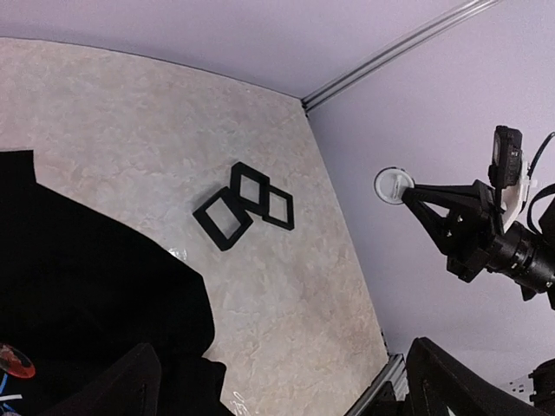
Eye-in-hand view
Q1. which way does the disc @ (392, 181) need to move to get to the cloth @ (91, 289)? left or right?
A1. left

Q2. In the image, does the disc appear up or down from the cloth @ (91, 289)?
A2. up

